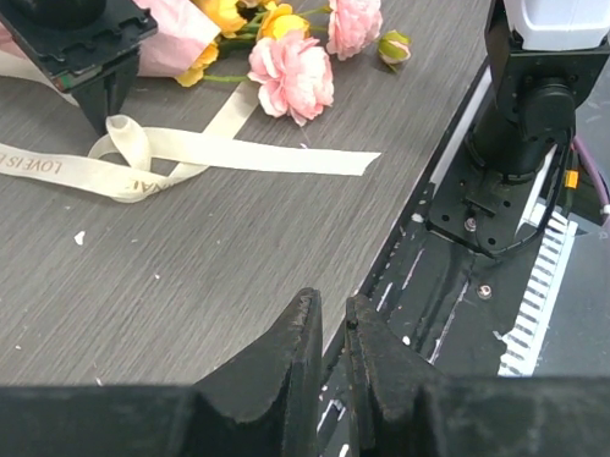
Input: Give me the range from the camera to pixel (124, 373).
Output: About 340 mm
Input: Measure the straight-line distance from pixel (434, 12) to pixel (296, 155).
Output: About 238 mm
Input: For pixel (587, 77) and pixel (434, 12), whose distance to the camera is larger?
Output: Pixel (434, 12)
Input: Range to pixel (338, 166)?
Output: About 433 mm
Input: How far back from the lens is pixel (296, 155)?
Output: About 434 mm
Input: What's the camera's distance to pixel (188, 152)?
Output: About 424 mm
Input: What's the straight distance from pixel (587, 77) over to pixel (124, 373)?
Output: About 349 mm
